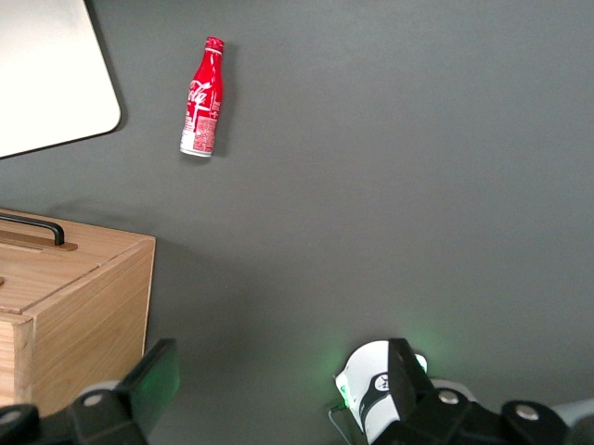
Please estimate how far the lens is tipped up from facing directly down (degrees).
Around 12 degrees.
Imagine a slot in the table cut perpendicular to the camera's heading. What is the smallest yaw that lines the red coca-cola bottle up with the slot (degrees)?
Around 77 degrees.
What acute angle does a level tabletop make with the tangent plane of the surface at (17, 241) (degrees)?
Around 90 degrees.
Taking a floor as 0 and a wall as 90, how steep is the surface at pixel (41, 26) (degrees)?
Around 1 degree.
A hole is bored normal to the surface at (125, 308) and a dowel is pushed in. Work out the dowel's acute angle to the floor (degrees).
Around 2 degrees.
